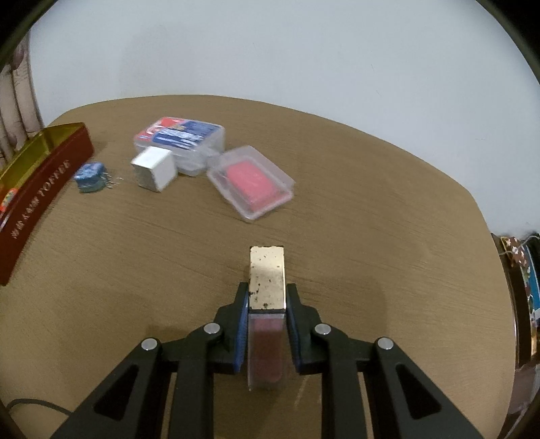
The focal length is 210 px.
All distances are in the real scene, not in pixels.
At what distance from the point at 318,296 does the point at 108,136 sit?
1.242ft

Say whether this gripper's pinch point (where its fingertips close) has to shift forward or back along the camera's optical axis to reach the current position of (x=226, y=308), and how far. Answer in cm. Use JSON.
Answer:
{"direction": "back", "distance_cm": 3.8}

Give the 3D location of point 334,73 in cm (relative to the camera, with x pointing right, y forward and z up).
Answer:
(11.3, 26.7, 27.8)

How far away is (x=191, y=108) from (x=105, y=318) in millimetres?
339

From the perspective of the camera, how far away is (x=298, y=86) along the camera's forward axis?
302 mm

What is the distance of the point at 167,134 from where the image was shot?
18.1 centimetres

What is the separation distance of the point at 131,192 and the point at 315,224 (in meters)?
0.190

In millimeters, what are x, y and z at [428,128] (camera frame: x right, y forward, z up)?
(322, 285, 212)

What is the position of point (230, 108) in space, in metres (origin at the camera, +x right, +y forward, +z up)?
(-0.068, 0.302, 0.213)

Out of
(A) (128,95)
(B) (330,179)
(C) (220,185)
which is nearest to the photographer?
(C) (220,185)

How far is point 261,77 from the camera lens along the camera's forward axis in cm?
29.9

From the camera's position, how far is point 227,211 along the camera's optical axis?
180 mm

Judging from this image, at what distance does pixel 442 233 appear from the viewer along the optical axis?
211mm

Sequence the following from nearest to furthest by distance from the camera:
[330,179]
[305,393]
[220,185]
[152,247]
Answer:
1. [305,393]
2. [152,247]
3. [220,185]
4. [330,179]

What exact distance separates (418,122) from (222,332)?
0.459 m

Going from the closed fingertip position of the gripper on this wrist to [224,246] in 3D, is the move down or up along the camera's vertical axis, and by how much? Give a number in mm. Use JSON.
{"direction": "up", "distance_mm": 26}

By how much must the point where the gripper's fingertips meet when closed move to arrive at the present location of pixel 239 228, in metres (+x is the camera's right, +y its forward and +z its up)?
(-0.026, 0.042, 0.040)

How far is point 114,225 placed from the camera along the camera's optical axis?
15.4 cm

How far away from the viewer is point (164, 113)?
0.278 meters

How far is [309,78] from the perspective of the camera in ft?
0.932

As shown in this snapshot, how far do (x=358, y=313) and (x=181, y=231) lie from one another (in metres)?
0.158

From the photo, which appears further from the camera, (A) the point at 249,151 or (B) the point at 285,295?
(A) the point at 249,151

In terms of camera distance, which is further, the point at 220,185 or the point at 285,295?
the point at 220,185

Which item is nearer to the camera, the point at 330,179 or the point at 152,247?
the point at 152,247

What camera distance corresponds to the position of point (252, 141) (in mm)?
247

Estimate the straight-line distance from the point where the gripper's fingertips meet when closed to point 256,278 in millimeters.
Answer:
22

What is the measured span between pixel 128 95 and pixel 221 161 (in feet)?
1.383
